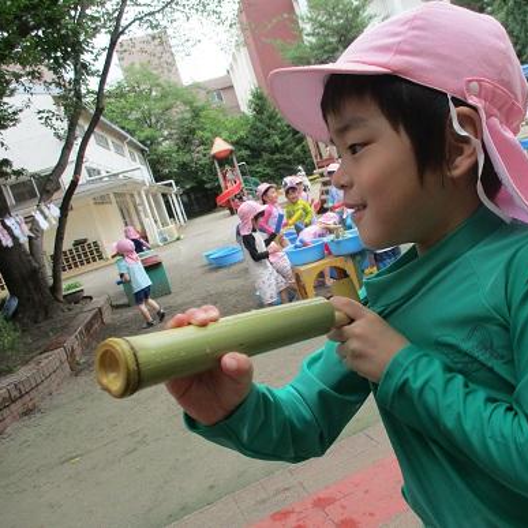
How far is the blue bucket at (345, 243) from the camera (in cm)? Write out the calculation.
Endpoints: (330, 251), (360, 238)
True span ≈ 35.6 cm
Apparent span = √((360 − 330)² + (251 − 238)²) = 33 px
Focal length ≈ 610 px
Depth = focal length × true span ÷ apparent span = 610 × 35.6 ÷ 33 = 658.1 cm
